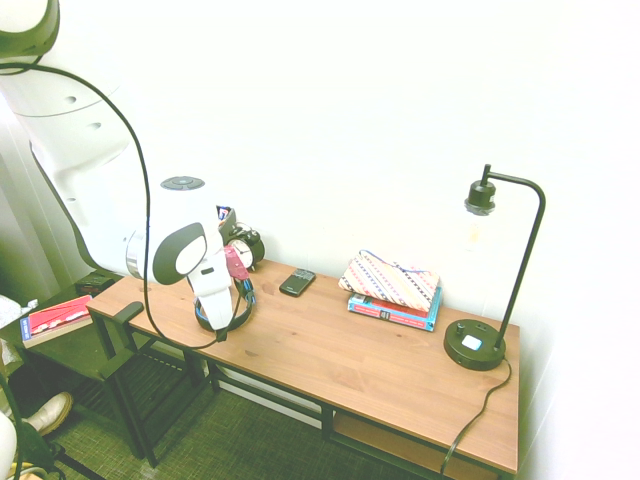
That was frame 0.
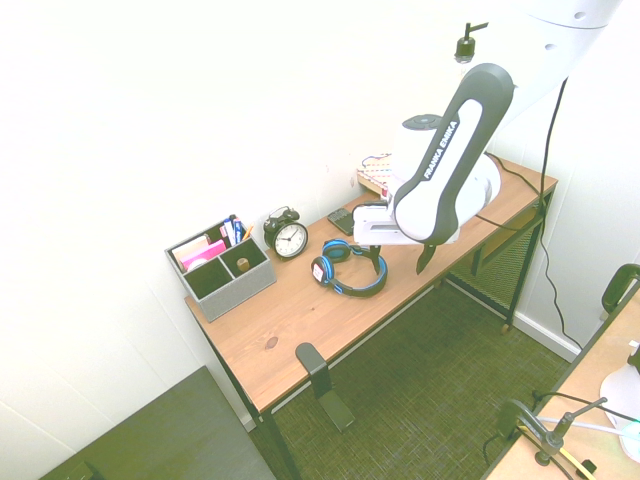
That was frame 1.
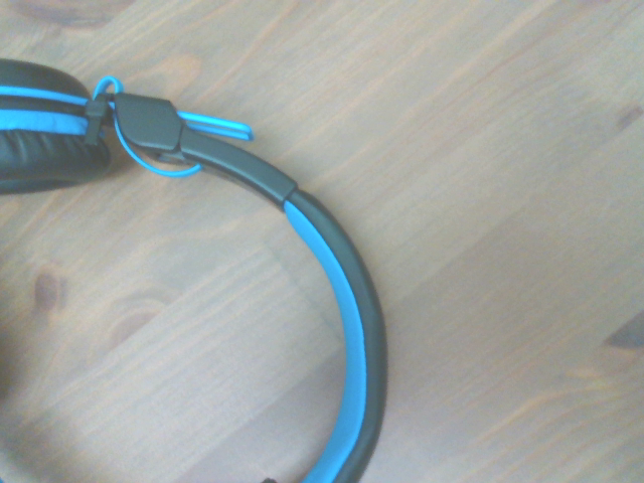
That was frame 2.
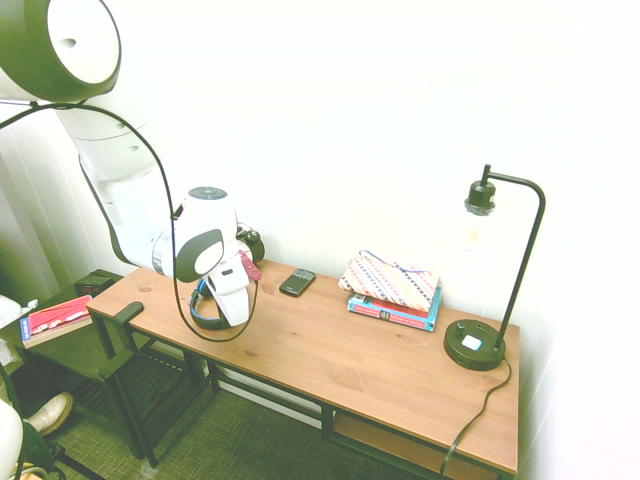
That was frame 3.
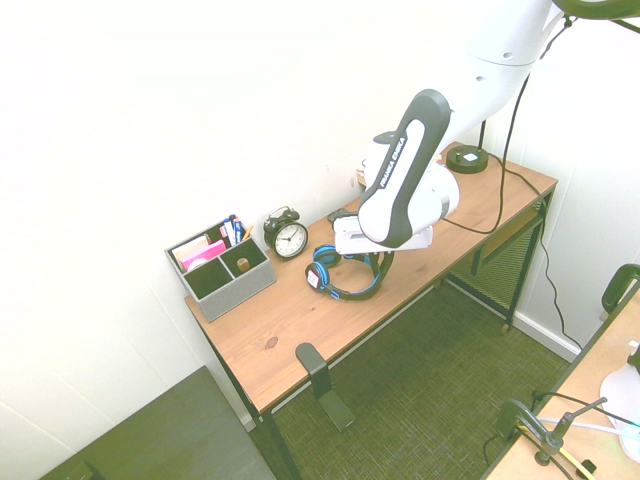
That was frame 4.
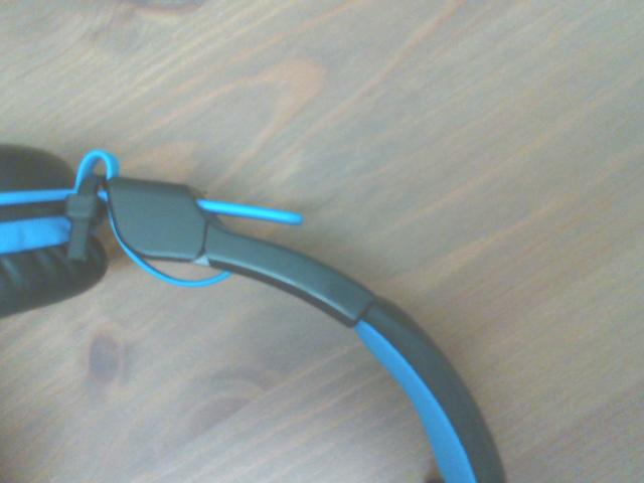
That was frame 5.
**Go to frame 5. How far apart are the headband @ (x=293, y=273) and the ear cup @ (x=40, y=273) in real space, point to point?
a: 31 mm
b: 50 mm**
b

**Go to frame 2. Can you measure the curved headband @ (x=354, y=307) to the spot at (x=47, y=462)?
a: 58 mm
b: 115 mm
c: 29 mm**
b

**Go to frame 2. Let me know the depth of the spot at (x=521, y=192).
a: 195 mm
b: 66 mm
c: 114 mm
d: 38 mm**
a

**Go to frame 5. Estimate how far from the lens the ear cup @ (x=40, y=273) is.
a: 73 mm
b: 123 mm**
b

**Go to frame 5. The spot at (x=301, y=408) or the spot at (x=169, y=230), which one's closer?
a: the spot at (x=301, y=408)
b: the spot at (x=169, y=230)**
b

